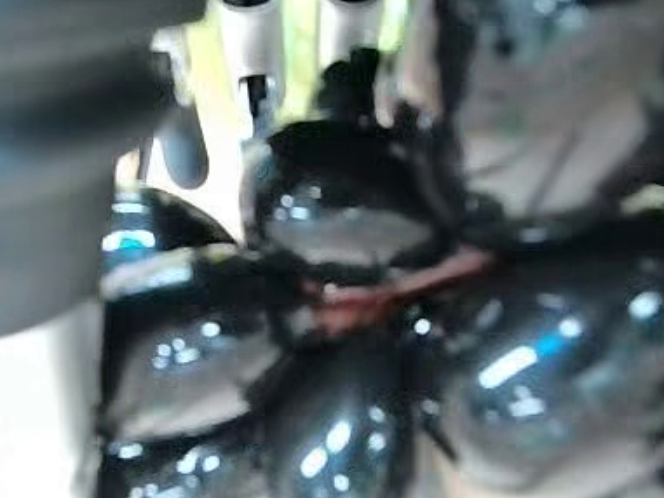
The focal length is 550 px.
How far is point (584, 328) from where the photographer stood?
0.064 meters

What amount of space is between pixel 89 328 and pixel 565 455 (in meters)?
0.056

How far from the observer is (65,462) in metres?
0.066

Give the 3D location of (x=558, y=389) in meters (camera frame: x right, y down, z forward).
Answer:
(0.024, 0.015, 0.064)

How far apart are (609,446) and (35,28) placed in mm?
71

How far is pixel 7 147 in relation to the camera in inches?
1.82

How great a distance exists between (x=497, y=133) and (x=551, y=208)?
0.011 m

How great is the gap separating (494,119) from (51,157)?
4.5 cm

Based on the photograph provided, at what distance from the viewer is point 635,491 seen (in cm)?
7.3

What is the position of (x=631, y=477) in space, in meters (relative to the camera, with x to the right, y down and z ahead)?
(0.035, 0.027, 0.069)

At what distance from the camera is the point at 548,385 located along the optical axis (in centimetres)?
6.4

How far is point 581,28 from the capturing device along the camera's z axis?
53mm

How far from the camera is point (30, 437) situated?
0.207 ft

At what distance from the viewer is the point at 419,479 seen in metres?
0.073

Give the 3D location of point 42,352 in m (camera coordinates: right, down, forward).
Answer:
(-0.033, 0.012, 0.060)

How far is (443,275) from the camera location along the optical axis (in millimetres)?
72

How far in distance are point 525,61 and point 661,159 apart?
0.065 feet

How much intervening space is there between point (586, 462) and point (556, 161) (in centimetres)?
3.3
